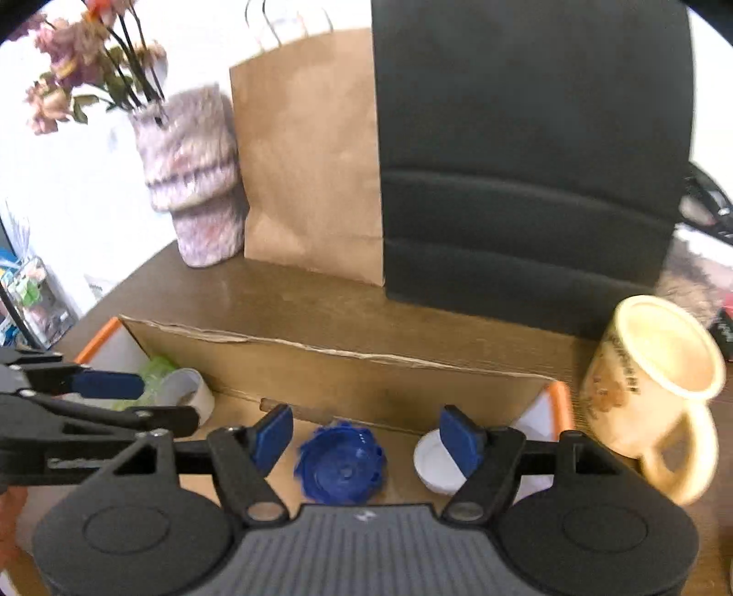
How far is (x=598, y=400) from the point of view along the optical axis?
19.3cm

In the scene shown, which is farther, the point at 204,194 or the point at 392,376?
the point at 204,194

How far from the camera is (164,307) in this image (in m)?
0.371

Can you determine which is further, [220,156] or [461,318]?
[220,156]

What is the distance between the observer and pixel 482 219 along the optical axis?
9.96 inches

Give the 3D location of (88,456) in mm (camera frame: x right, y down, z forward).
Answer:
(-105, 47, 89)

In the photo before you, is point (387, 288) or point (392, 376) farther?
point (387, 288)

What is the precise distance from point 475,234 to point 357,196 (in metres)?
0.121

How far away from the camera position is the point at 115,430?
11.0 centimetres

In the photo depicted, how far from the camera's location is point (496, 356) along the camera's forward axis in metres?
0.271

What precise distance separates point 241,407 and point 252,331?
9.7 centimetres

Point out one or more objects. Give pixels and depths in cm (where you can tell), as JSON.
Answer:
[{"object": "small white cap", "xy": [435, 463], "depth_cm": 18.7}, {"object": "blue ridged cap", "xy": [341, 466], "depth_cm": 18.8}, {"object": "cream mug", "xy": [660, 381]}]

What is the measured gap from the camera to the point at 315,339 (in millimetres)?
305

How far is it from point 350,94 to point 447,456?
0.306 meters

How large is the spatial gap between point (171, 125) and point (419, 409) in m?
0.392

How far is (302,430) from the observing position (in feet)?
0.752

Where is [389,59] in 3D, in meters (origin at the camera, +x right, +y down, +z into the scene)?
(0.016, -0.203, 0.196)

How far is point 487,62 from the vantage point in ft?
0.562
